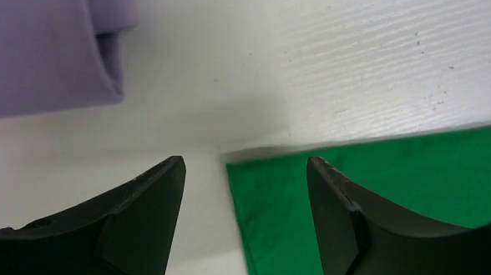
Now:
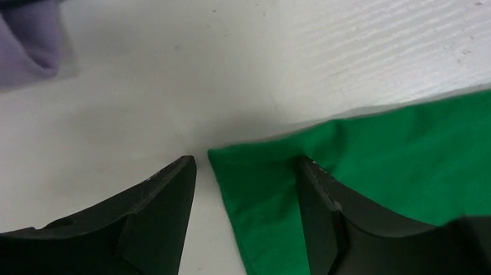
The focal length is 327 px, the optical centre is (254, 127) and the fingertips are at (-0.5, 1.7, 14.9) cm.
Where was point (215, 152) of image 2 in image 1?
[230, 165]
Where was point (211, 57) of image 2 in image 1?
[242, 90]
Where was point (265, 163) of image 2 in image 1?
[274, 178]
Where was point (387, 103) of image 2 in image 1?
[378, 136]
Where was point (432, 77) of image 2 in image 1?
[413, 120]
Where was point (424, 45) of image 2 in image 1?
[410, 95]
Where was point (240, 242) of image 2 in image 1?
[246, 242]
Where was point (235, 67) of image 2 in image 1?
[260, 101]
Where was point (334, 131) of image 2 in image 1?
[334, 155]
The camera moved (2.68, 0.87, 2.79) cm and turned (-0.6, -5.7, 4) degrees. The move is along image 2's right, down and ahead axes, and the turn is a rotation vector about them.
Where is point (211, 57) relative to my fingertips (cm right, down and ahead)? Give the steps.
In image 1: (242, 90)
Lens distortion: small
With the camera's turn undone = (242, 90) rotated by (0.6, 5.7, -4) degrees = (272, 86)
Disparity in x = 272 − 211 = 61 px
Pixels from centre = 272 − 254 = 18 px
Depth = (focal length × move right − pixels from centre × move ahead) ÷ disparity = (327 × 2.68 − 18 × 2.79) ÷ 61 = (876.36 − 50.22) ÷ 61 = 826.14 ÷ 61 = 13.5 cm
Right of the camera = (x − centre x) × depth ÷ focal length = (211 − 254) × 13.5 ÷ 327 = -1.8 cm
Down from the camera = (y − centre y) × depth ÷ focal length = (57 − 127) × 13.5 ÷ 327 = -2.9 cm
From the fingertips = (right, down, depth) − fingertips = (-1.8, -2.9, 13.5) − (-0.5, 1.7, 14.9) = (-1.3, -4.6, -1.4) cm
Between the fingers? no
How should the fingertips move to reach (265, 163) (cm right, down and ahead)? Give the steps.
In image 1: (274, 178)
Lens distortion: small
With the camera's turn undone = (274, 178) rotated by (0.6, 5.7, -4) degrees = (310, 172)
Disparity in x = 310 − 265 = 45 px
Pixels from centre = 310 − 254 = 56 px
Depth = (focal length × move right − pixels from centre × move ahead) ÷ disparity = (327 × 2.68 − 56 × 2.79) ÷ 45 = (876.36 − 156.24) ÷ 45 = 720.12 ÷ 45 = 16.0 cm
Right of the camera = (x − centre x) × depth ÷ focal length = (265 − 254) × 16.0 ÷ 327 = 0.5 cm
Down from the camera = (y − centre y) × depth ÷ focal length = (163 − 127) × 16.0 ÷ 327 = 1.8 cm
From the fingertips = (right, down, depth) − fingertips = (0.5, 1.8, 16.0) − (-0.5, 1.7, 14.9) = (1.0, 0.1, 1.1) cm
Between the fingers? maybe
